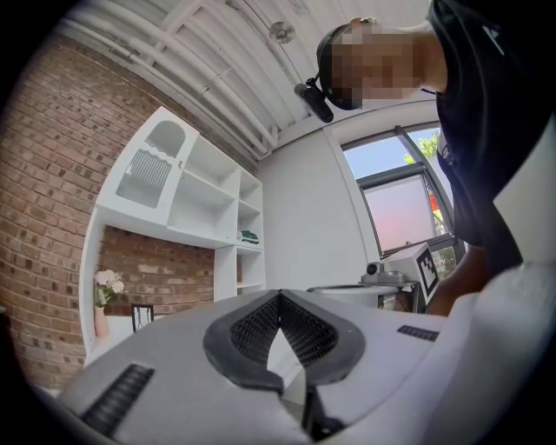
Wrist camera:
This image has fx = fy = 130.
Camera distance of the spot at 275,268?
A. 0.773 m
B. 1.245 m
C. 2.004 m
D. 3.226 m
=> B
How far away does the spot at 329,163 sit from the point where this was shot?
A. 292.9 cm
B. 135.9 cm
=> B
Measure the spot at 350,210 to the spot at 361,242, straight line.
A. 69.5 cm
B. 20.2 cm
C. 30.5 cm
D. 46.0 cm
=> C
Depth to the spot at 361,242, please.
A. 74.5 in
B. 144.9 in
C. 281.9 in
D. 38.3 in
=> D
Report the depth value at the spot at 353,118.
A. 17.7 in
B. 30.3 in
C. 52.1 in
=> C
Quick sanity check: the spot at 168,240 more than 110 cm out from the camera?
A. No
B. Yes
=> A
